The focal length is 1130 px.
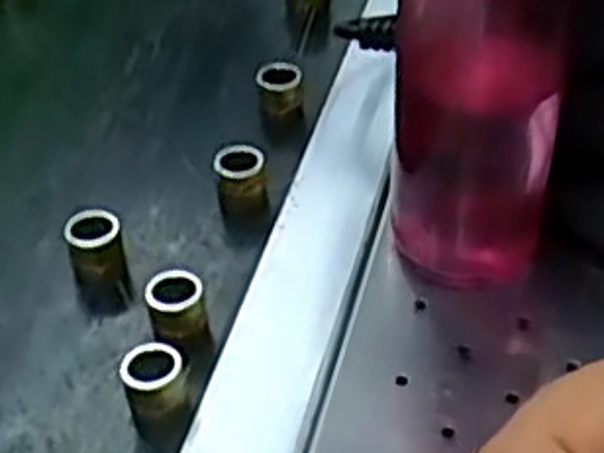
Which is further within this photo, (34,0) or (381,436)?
(34,0)

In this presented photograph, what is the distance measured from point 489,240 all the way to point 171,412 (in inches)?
5.71

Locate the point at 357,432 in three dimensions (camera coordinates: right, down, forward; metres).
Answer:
(0.019, 0.068, 0.373)

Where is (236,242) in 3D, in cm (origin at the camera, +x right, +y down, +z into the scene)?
(-2.6, 0.7, 47.5)

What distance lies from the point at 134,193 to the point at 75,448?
0.138 m

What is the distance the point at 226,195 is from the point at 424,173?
86 millimetres

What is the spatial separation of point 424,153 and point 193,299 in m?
0.108

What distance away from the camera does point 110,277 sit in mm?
450

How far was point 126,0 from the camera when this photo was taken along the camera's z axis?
2.170 feet

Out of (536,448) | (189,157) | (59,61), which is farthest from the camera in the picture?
(59,61)

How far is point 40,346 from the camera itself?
0.427 meters

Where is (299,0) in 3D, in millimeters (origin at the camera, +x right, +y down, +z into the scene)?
(0, -122, 629)

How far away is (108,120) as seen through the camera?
1.802ft

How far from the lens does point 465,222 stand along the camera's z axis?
17.71 inches

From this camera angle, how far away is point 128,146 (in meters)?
0.529

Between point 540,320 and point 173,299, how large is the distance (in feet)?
0.447

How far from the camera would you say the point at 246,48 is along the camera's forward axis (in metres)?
0.619

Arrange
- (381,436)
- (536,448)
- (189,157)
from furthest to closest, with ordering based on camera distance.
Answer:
1. (189,157)
2. (381,436)
3. (536,448)

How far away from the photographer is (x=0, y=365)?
417 millimetres

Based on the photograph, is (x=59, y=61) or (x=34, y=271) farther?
(x=59, y=61)

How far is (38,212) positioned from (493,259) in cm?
19.4

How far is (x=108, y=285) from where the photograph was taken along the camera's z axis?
0.450 meters
